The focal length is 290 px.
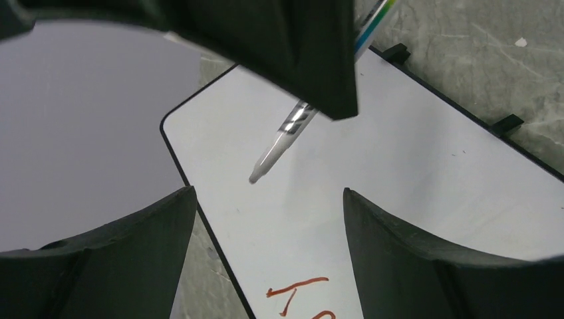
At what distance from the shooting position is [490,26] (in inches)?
12.21

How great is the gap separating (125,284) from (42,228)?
1.950ft

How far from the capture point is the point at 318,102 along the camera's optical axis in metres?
0.121

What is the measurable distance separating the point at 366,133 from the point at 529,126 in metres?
0.157

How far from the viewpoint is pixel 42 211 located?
51.7 cm

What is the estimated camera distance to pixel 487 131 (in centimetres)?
28.1

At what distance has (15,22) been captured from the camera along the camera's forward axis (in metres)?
0.123

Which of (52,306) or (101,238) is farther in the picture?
(101,238)

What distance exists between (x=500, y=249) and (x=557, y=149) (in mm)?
120

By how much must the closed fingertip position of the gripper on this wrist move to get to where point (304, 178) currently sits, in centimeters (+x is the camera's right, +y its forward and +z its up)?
(3.2, 16.2, -0.1)

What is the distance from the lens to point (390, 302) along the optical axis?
84mm

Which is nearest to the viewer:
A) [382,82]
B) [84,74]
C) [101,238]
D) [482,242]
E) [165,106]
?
[101,238]

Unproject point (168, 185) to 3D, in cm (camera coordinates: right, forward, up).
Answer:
(-27.1, 68.9, -5.7)

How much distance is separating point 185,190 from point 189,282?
0.652 m

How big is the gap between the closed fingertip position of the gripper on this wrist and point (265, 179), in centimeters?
17.6

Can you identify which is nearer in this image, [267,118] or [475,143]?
[475,143]

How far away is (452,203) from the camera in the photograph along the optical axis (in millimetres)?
261

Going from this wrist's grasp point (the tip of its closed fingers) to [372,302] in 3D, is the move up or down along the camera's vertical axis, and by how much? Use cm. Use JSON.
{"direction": "down", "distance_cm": 3.2}

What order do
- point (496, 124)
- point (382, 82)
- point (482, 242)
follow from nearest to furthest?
point (482, 242) → point (496, 124) → point (382, 82)

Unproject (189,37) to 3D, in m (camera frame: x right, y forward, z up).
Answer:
(-0.031, 0.095, 0.041)

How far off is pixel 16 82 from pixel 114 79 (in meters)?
0.153

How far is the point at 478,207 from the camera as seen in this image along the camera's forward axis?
0.254 metres

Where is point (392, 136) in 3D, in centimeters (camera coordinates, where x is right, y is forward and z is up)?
(11.9, 30.7, 2.7)

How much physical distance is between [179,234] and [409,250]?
9.1cm

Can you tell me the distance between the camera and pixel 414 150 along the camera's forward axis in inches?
11.56

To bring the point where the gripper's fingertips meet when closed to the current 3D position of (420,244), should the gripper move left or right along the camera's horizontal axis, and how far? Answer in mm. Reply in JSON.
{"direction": "right", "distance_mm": 44}
